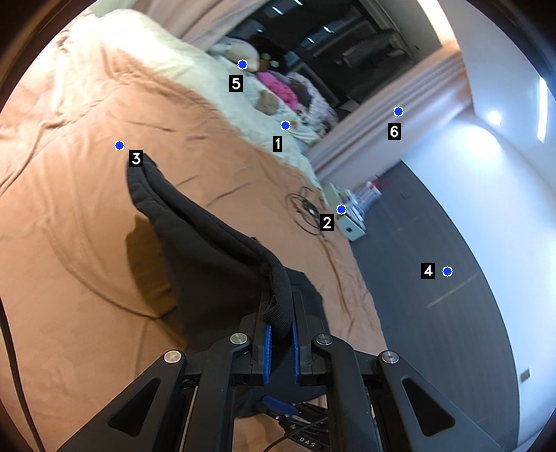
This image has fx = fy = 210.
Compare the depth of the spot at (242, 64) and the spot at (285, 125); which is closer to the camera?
the spot at (242, 64)
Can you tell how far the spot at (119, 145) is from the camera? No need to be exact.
14 inches
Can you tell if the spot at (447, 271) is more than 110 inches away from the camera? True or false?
false
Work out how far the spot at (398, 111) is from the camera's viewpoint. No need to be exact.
50 inches
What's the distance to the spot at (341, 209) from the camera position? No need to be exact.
65 inches
